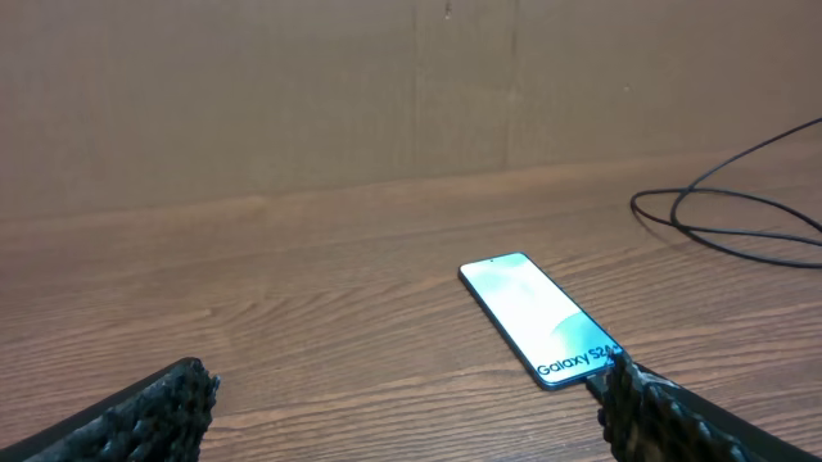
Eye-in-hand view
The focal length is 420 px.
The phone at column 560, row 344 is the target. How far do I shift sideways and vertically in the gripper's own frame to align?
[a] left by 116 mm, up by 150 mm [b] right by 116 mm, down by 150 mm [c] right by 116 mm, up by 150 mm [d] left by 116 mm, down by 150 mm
b
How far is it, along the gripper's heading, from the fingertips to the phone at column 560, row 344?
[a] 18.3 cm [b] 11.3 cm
a
